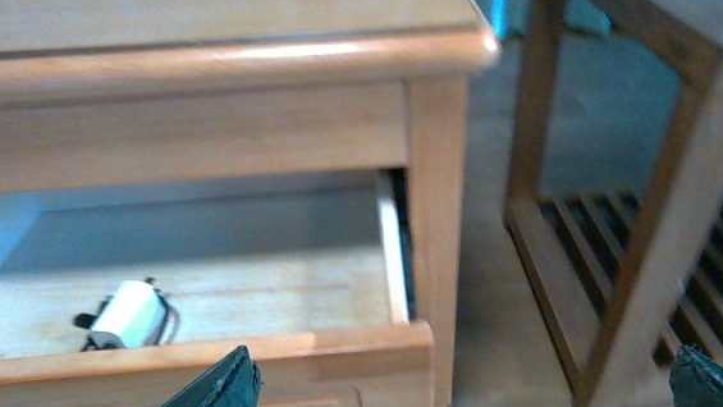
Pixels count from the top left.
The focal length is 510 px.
[INFO] depth at the drawer located at x=291, y=277: 0.42 metres.
[INFO] L/R of the drawer located at x=291, y=277 w.r.t. gripper: Left.
